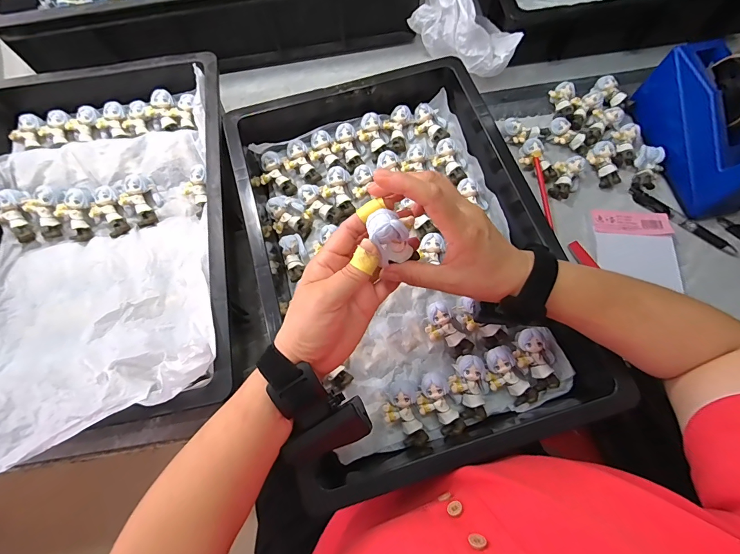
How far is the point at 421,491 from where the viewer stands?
36.5cm

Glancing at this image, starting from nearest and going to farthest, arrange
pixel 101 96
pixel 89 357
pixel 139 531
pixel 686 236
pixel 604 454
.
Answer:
pixel 139 531
pixel 89 357
pixel 686 236
pixel 101 96
pixel 604 454

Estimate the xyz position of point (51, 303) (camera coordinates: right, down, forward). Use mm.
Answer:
(-373, 31, 421)

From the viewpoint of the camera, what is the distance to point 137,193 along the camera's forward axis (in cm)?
44.9

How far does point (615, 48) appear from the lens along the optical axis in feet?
1.771

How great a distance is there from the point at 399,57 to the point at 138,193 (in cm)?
43.7

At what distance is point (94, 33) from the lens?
48.2 cm

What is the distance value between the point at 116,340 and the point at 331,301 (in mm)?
260

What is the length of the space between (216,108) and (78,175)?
0.201 meters

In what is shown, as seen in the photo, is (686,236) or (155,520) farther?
(686,236)

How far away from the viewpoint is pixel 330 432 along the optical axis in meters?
0.285

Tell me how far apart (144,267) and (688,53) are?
68.7 centimetres

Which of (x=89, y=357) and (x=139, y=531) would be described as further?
(x=89, y=357)

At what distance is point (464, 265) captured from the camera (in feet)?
0.903

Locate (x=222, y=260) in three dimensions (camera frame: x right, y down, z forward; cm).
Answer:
(-15.3, -1.7, 37.3)

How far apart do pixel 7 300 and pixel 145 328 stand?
0.182 meters

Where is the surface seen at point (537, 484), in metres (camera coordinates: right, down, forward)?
(0.119, 0.147, 0.254)

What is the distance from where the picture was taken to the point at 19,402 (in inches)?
13.24

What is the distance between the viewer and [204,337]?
332 millimetres

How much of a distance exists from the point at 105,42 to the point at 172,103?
132mm

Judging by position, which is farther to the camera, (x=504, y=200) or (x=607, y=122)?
(x=607, y=122)

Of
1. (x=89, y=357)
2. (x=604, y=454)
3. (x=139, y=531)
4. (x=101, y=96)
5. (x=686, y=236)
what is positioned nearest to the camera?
(x=139, y=531)

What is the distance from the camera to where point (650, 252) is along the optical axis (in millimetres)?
432
